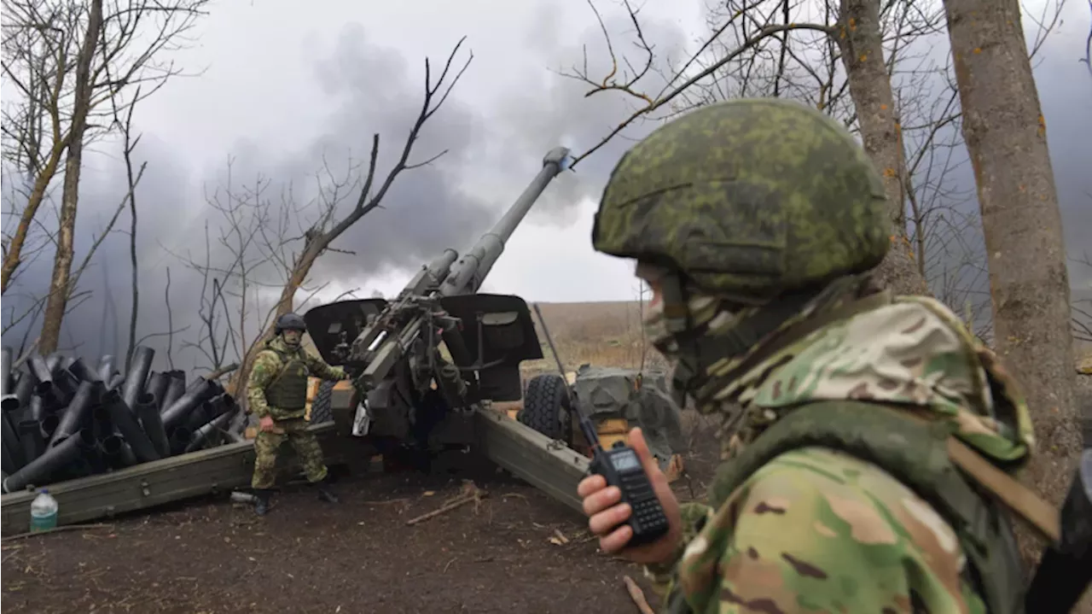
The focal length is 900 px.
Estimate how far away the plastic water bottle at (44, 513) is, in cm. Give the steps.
Edge pixels: (44, 489), (43, 532)
Real size ≈ 31.8 cm
Apparent size = √((44 - 43)² + (532 - 489)²) = 43 px
Distance = focal length × real size / apparent size = 900 × 31.8 / 43 = 665.6 cm
